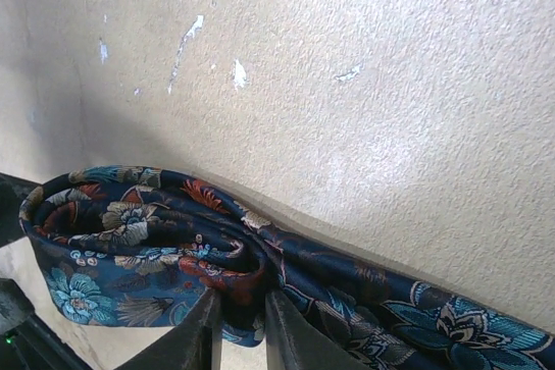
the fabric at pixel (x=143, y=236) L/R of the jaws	Left
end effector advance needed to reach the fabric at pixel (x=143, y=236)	1.3 centimetres
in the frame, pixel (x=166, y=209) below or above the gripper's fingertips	Above
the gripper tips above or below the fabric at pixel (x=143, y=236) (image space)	Below
